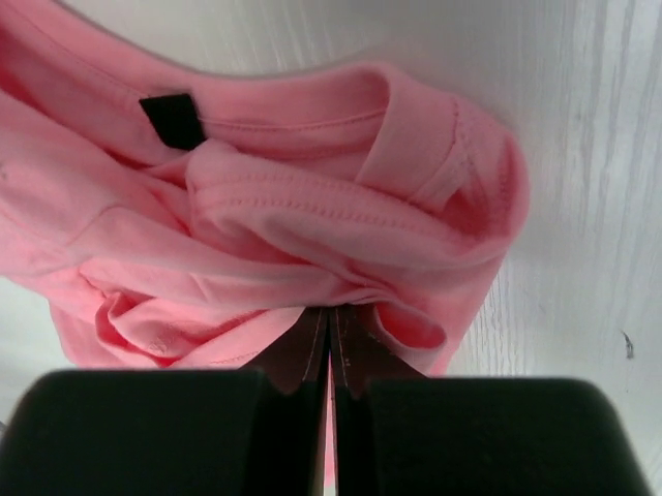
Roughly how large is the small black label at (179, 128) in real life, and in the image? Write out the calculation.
Real span ≈ 1.7 cm
Edges: (163, 96), (190, 150)
Span in the image = √((190 − 163)² + (150 − 96)²) = 60 px
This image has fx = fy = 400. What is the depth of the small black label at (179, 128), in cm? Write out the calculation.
Depth = focal length × real span / span in the image = 400 × 1.7 / 60 = 11.3 cm
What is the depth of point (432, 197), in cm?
10.9
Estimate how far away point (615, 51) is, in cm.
7.9
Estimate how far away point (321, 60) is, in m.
0.100
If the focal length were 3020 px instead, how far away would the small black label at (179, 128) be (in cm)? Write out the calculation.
Depth = focal length × real span / span in the image = 3020 × 1.7 / 60 = 85.6 cm
